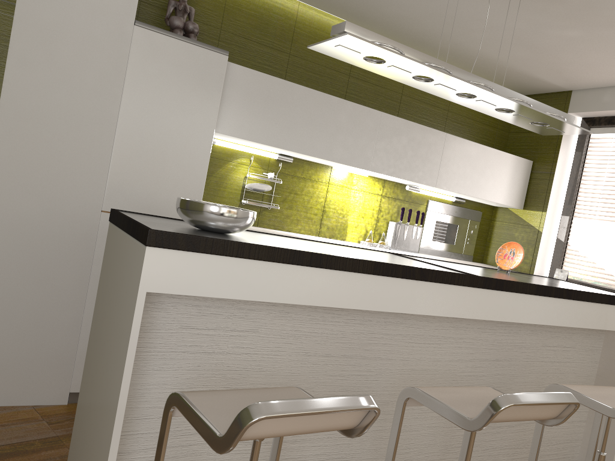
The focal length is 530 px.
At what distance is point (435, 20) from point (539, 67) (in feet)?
3.49

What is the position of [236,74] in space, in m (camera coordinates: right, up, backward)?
(-0.43, 0.95, -3.24)

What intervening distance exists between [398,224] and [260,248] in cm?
259

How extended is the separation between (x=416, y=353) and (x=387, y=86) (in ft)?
7.89

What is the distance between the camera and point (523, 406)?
1658 millimetres

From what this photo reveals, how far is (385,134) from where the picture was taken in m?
3.84

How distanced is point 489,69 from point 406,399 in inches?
129

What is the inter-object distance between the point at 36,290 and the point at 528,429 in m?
2.80

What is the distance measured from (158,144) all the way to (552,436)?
285 centimetres

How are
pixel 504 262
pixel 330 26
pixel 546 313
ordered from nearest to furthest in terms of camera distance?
pixel 546 313 < pixel 504 262 < pixel 330 26

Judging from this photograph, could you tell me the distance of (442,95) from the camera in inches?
108

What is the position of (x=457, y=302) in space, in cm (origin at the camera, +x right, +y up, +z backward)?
(66, -31, -233)

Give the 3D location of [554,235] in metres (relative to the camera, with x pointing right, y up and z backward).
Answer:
(2.13, -0.04, -4.60)

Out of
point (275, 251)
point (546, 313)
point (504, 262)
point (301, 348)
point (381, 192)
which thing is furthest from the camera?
point (381, 192)

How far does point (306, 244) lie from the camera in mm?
2374

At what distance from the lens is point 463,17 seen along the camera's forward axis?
11.1 ft

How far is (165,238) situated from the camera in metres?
1.65

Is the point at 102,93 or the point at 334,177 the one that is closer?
the point at 102,93

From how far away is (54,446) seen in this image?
2.43 meters

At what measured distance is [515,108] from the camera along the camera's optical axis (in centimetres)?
272

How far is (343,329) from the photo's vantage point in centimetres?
230

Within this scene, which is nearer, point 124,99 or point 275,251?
point 275,251

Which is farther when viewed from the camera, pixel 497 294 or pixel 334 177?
pixel 334 177
